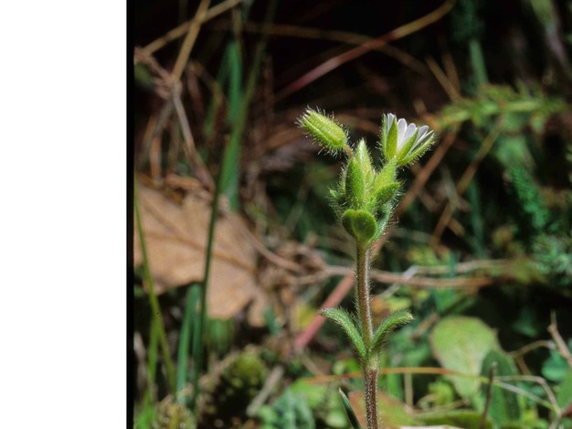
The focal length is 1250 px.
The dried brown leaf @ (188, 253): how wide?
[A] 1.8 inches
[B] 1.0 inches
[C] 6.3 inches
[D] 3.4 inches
[B] 1.0 inches

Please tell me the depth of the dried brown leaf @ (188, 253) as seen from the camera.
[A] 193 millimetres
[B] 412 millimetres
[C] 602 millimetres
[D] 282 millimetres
[D] 282 millimetres

